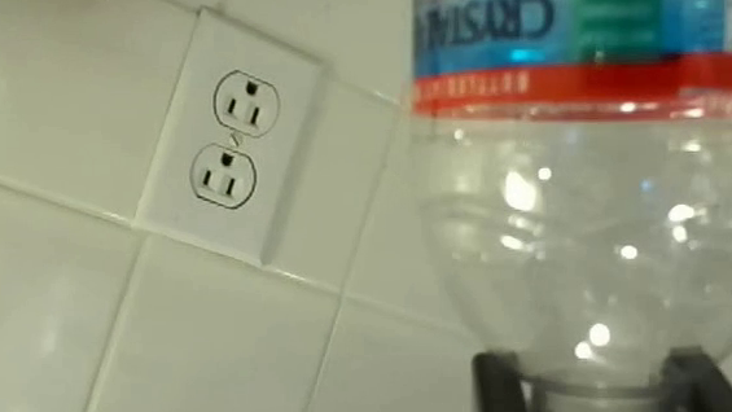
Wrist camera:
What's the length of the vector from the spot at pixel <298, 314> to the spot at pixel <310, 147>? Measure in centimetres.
8.9

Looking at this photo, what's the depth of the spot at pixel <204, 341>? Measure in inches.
19.2

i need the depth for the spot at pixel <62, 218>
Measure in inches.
18.1

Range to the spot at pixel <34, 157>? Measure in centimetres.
45.4

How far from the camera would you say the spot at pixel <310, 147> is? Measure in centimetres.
51.2

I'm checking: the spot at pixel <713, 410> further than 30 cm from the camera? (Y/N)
N

